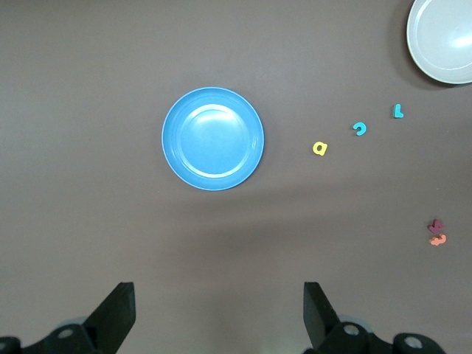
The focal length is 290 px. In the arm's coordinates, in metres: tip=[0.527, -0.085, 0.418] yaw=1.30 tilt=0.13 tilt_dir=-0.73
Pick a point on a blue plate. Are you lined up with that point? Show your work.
Blue plate: pixel (212, 129)
Where the gripper would land: (245, 169)
Offset right in the image ≈ -0.064 m
Offset up in the image ≈ 0.078 m
Image right, in the arm's axes = (cos(yaw), sin(yaw)) = (cos(1.30), sin(1.30)) = (0.267, 0.964)
Image up, in the arm's axes = (-sin(yaw), cos(yaw)) = (-0.964, 0.267)
Move = offset right × image right + offset up × image up = -0.064 × (0.267, 0.964) + 0.078 × (-0.964, 0.267) = (-0.092, -0.041) m
Target = tip + move = (0.527, -0.085) + (-0.092, -0.041) = (0.435, -0.126) m
Length of the move = √((-0.092)² + (-0.041)²) = 0.101 m
Lined up (within 0.02 m)? 0.101 ≥ 0.02, so no
